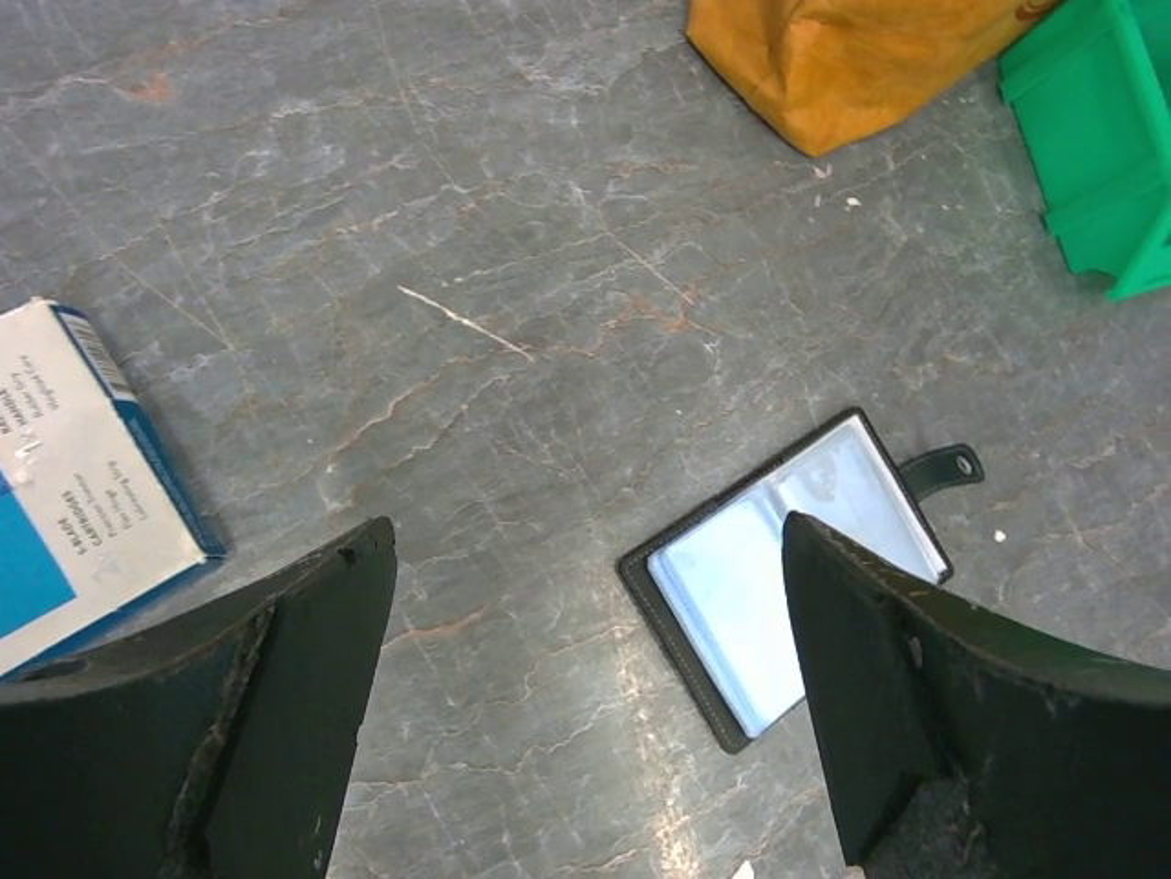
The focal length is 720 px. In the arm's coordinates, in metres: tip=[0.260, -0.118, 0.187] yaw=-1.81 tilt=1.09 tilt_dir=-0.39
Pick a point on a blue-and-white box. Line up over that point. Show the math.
Blue-and-white box: at (99, 522)
Where the gripper would land: (484, 564)
Error right in the image ≈ -0.140 m
Error up in the image ≈ 0.012 m
Image right, in the arm's axes = (cos(yaw), sin(yaw)) = (cos(-1.81), sin(-1.81)) = (-0.237, -0.972)
Image up, in the arm's axes = (-sin(yaw), cos(yaw)) = (0.972, -0.237)
Move = error right × image right + error up × image up = -0.140 × (-0.237, -0.972) + 0.012 × (0.972, -0.237) = (0.045, 0.133) m
Goal = tip + move = (0.260, -0.118) + (0.045, 0.133) = (0.305, 0.015) m
Distance to move = √(0.045² + 0.133²) = 0.140 m
Lined up before the move (within 0.02 m)? 0.140 ≥ 0.02, so no
